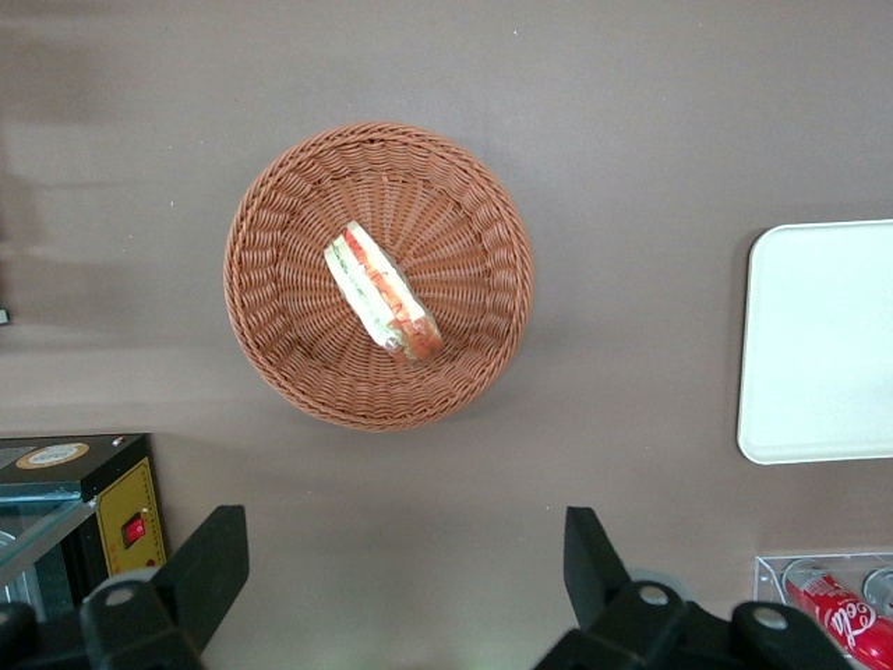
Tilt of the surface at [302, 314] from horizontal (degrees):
13
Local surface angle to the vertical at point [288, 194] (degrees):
44
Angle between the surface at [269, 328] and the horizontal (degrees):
56
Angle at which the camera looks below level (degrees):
78
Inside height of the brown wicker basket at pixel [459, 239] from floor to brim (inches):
2.0
